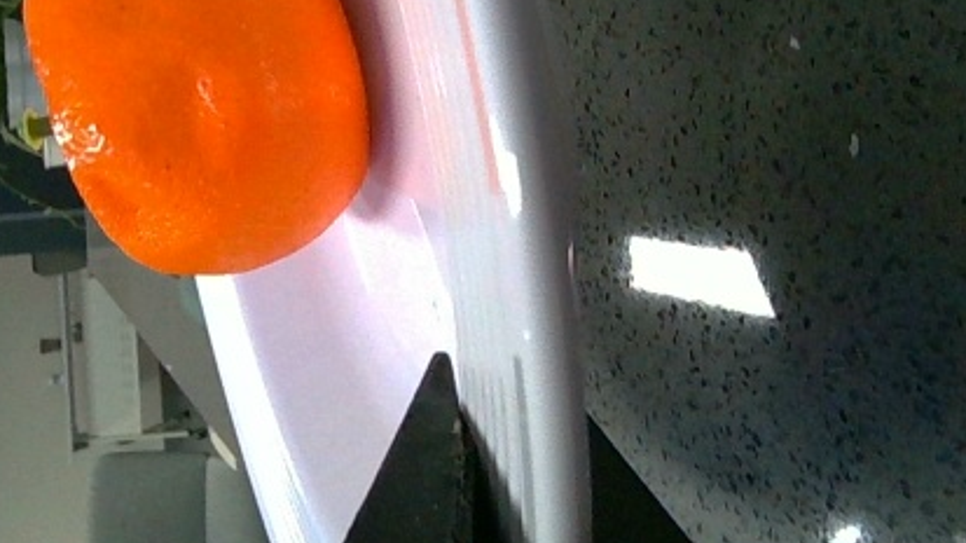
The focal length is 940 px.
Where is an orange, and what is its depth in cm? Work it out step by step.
Pixel: (190, 45)
Endpoints: (54, 131), (349, 33)
Size in pixels = √((349 - 54)² + (131 - 33)²) = 311 px
True size ≈ 4.9 cm
Depth = focal length × true size / size in pixels = 940 × 4.9 / 311 = 14.8 cm
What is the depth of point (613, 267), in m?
0.254
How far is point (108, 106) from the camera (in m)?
0.139
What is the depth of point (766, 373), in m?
0.204
